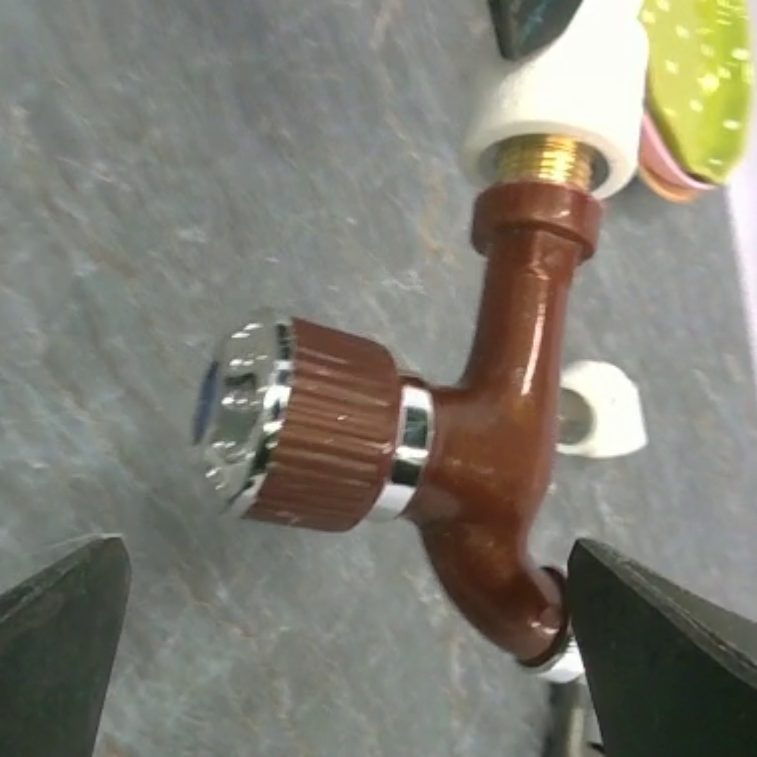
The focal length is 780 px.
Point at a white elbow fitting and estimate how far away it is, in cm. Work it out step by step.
Position in the image: (580, 90)
Opposite edges: (483, 67), (644, 84)
Size in pixels = sqrt((644 - 483)**2 + (84 - 67)**2) = 162 px
Actual size ~ 3.4 cm
Depth = focal length * actual size / size in pixels = 780 * 3.4 / 162 = 16.4 cm
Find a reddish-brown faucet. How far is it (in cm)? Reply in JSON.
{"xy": [326, 440], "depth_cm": 12.6}
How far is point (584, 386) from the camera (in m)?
0.349
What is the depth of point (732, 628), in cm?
9.8
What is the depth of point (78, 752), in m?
0.124
